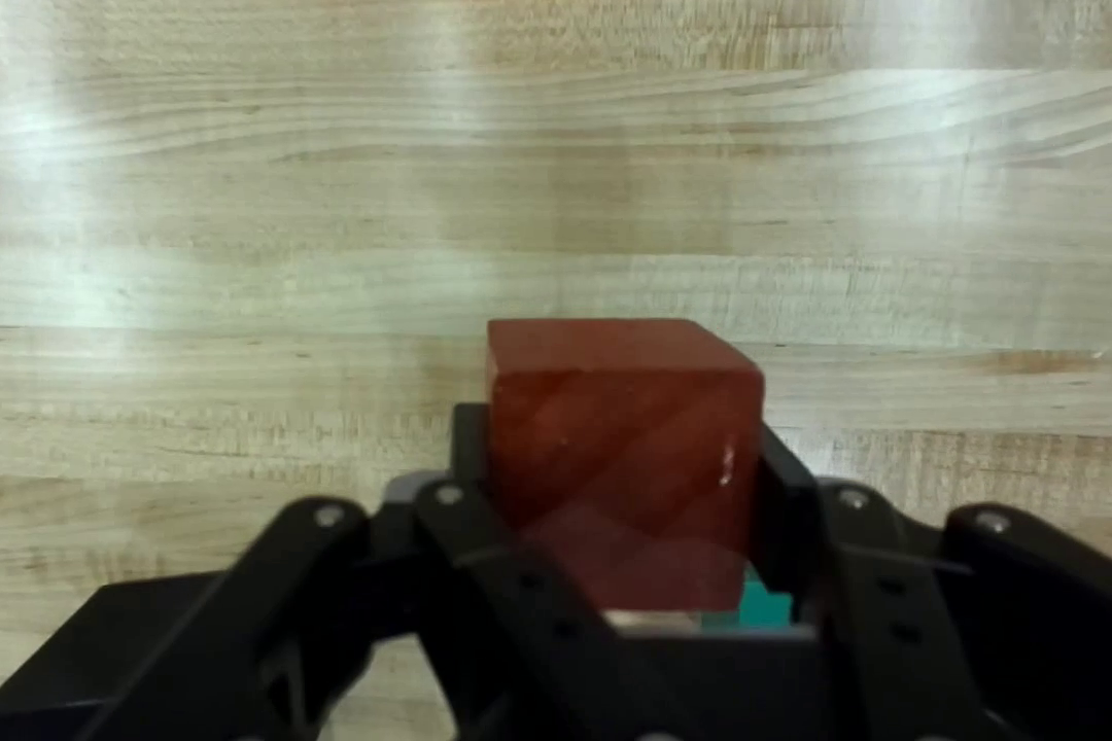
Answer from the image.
width of the orange block at <624, 454>, in m? Digits only. Answer: 0.050
How long would a straight line from the orange block at <624, 454> to the black block at <110, 639> be, in m? Digits only. Answer: 0.172
